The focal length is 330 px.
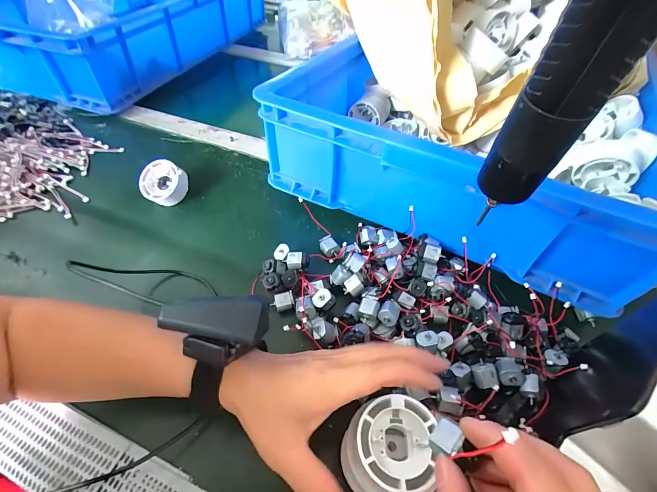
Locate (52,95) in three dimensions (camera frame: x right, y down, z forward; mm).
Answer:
(-487, -265, 574)

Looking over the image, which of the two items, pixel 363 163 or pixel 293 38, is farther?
pixel 293 38

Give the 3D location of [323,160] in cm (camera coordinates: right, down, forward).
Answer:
(-0.6, -9.6, 36.3)

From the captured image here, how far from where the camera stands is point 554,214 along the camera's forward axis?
10.65 inches

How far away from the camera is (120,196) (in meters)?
0.443

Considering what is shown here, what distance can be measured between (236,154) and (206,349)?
354 millimetres

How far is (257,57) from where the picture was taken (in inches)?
31.41

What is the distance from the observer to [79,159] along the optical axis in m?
0.482

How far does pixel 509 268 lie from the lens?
342mm

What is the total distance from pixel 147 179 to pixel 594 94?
0.455 meters

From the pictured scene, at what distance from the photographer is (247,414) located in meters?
0.209

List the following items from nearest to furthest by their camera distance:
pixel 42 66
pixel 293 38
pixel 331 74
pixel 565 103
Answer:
1. pixel 565 103
2. pixel 331 74
3. pixel 42 66
4. pixel 293 38

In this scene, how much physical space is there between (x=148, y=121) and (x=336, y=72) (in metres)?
0.346

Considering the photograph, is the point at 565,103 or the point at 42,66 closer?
the point at 565,103

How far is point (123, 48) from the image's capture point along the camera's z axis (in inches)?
21.30

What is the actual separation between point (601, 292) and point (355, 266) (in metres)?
0.234

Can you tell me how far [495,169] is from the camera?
187 mm

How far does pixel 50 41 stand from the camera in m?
0.471

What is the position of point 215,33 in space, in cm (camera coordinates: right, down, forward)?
(-26.3, -49.5, 75.6)

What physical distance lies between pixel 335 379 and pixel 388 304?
0.132 metres

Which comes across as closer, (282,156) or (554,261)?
(554,261)

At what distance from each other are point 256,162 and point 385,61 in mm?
654

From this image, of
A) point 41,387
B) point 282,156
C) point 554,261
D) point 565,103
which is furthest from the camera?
point 282,156
